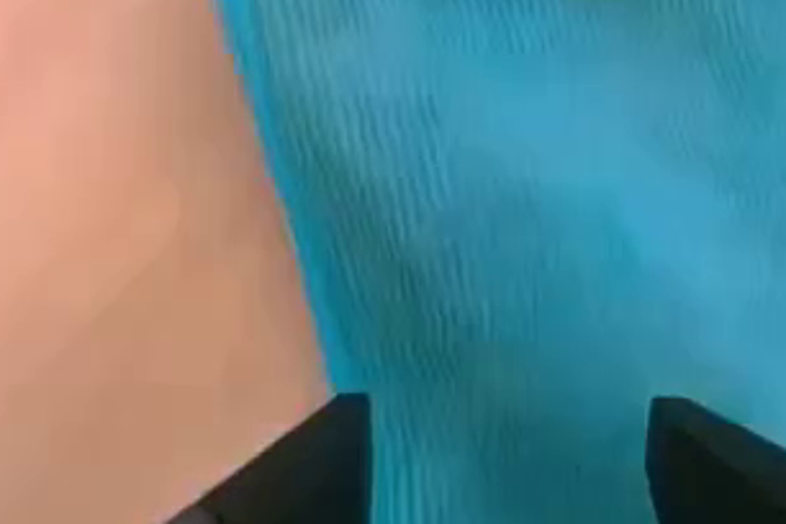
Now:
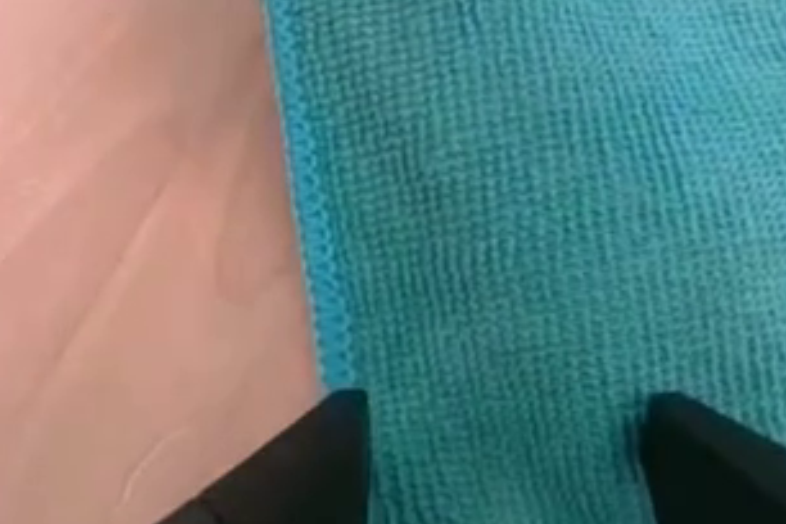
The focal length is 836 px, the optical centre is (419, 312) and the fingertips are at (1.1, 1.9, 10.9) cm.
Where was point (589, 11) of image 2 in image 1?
[538, 124]
